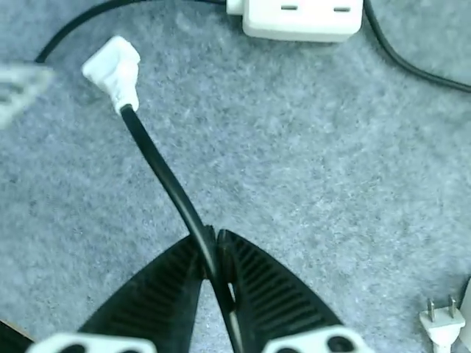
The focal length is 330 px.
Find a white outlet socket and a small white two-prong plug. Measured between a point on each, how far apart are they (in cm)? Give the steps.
White outlet socket: at (302, 15), depth: about 13.7 cm
Small white two-prong plug: at (112, 70), depth: about 13.4 cm
Difference in the image plane: about 8.0 cm
Depth difference = 13.7 - 13.4 = 0.3 cm
Straight-line distance = sqrt(difference in the image plane^2 + depth difference^2) = sqrt(8.0^2 + 0.3^2) = 8.0 cm
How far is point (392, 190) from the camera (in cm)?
18.3
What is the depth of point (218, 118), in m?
0.169
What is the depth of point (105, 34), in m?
0.156
